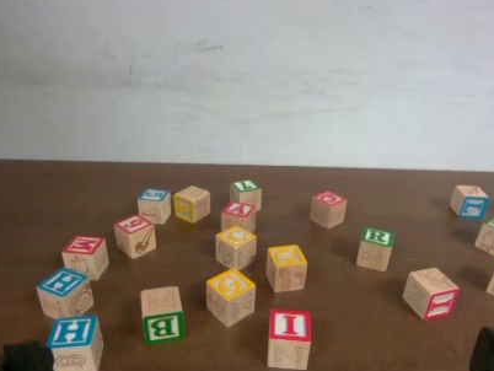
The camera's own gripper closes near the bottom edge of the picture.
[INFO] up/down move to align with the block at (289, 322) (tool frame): 12.6 centimetres down
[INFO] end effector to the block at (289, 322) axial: 16.0 centimetres
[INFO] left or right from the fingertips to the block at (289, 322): Right
